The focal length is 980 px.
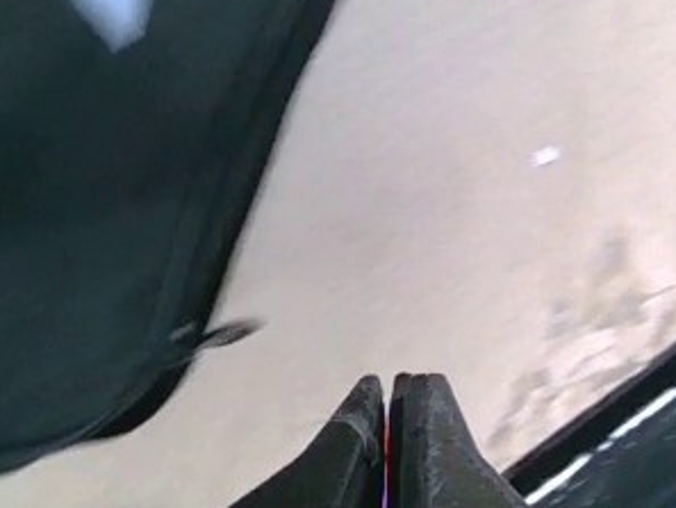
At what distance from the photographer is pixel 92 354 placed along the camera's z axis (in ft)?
0.673

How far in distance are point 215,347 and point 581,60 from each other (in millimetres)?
114

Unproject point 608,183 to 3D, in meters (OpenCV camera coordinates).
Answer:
(0.076, -0.020, 0.265)

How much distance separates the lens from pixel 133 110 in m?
0.173

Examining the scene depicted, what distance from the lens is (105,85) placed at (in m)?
0.168

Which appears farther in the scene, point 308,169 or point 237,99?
point 308,169

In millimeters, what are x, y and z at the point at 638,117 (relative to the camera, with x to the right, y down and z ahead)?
(82, -37, 259)

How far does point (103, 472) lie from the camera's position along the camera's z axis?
0.774 ft

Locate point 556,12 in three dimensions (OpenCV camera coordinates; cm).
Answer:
(5.3, -5.9, 23.1)

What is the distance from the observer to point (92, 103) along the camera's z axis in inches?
6.68

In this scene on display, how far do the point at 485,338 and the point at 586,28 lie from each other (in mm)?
89

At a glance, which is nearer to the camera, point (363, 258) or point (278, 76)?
point (278, 76)

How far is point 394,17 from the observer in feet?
0.700

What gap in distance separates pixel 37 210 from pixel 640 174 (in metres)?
0.165

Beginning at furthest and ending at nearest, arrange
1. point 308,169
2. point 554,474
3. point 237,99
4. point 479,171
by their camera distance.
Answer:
point 554,474
point 479,171
point 308,169
point 237,99

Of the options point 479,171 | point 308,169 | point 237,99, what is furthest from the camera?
point 479,171

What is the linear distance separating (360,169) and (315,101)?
2.2cm

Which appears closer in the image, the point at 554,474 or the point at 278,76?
the point at 278,76

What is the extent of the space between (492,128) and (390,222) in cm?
3.4

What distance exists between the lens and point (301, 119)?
215 mm

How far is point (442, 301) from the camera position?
0.258 metres

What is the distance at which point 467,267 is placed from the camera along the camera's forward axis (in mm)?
256

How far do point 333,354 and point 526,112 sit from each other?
78 mm
